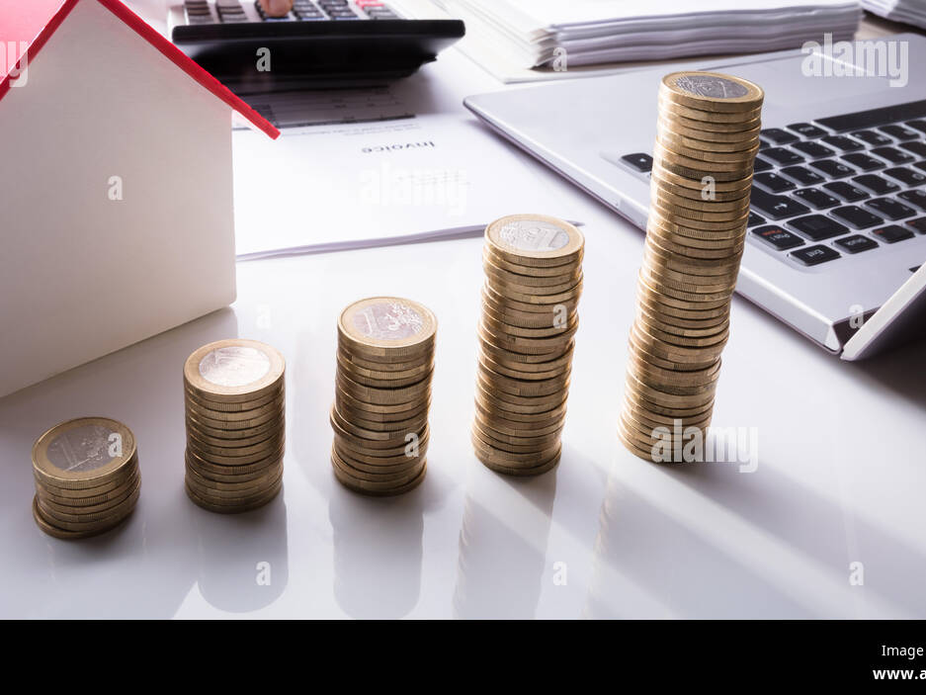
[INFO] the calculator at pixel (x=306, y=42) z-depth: 52.6 cm
